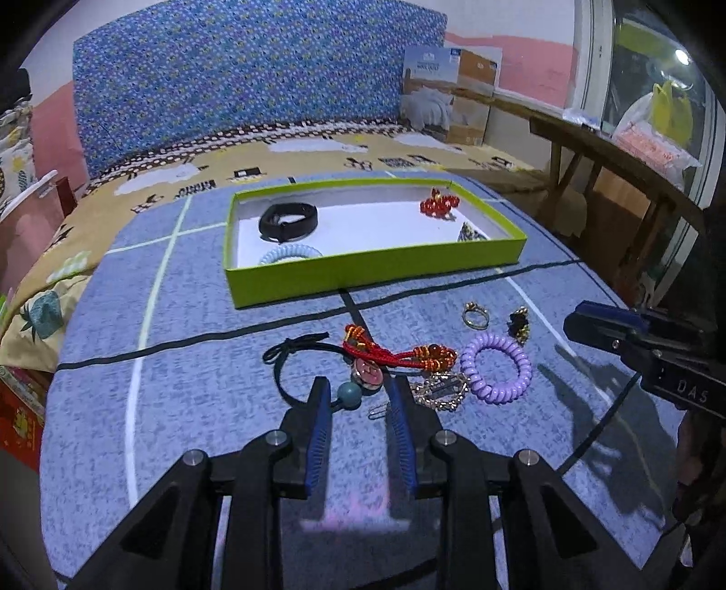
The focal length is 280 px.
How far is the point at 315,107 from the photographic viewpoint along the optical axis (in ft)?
3.608

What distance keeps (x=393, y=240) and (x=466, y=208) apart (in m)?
0.135

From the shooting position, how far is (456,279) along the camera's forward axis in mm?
228

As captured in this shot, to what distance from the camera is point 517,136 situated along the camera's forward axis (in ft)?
3.377

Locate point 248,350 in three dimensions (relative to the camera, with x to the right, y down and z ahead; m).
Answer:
(-0.068, 0.024, 0.163)

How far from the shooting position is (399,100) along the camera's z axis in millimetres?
1206

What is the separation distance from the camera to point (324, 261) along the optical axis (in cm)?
18.4

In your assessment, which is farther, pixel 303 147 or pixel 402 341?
pixel 303 147

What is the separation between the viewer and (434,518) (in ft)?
0.326

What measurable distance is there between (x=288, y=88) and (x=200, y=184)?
0.861m

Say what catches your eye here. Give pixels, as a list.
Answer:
- red cord bracelet (394, 359)

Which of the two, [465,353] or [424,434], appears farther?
[465,353]

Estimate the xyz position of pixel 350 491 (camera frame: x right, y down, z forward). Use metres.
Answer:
(-0.004, 0.083, 0.110)

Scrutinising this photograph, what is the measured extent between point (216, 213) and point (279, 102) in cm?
114.3

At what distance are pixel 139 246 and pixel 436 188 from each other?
37.8cm

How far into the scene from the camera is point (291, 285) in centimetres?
18.8

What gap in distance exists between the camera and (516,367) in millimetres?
167

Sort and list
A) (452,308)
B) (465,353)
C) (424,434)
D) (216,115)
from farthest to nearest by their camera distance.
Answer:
1. (216,115)
2. (452,308)
3. (465,353)
4. (424,434)
